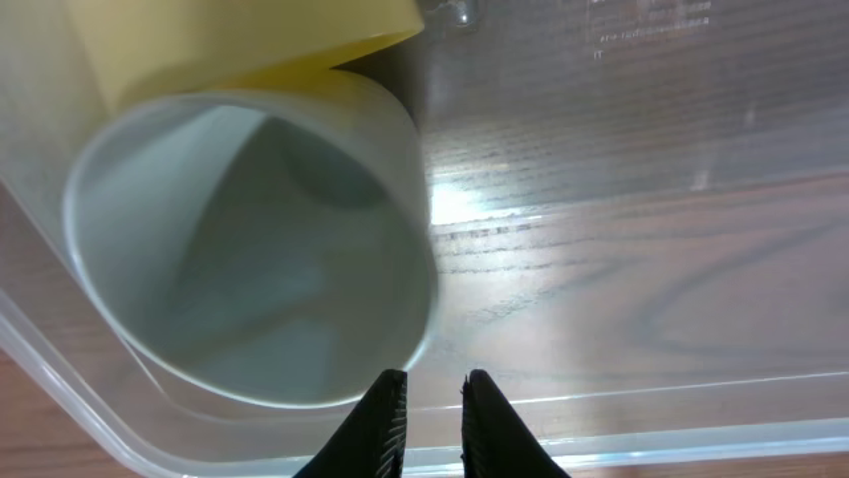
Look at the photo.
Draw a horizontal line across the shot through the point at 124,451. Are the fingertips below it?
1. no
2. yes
1. no

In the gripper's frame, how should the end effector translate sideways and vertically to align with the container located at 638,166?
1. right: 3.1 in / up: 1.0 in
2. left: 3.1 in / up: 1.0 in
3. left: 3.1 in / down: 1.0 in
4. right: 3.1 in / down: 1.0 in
1. right: 3.1 in / up: 1.0 in

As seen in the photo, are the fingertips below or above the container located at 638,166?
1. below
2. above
1. below

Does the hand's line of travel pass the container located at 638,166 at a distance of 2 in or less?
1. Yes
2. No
2. No

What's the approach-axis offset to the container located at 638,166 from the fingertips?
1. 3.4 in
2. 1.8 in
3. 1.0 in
1. 3.4 in

